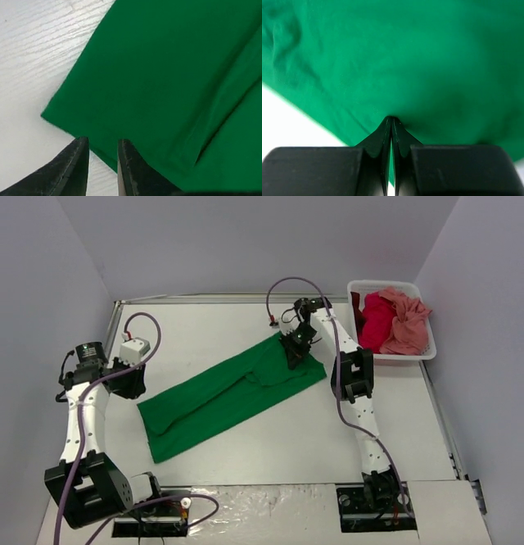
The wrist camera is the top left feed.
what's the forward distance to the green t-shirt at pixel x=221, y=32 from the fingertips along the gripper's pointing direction That'd be 0.137 meters.
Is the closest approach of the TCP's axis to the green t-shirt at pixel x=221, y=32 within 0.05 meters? no
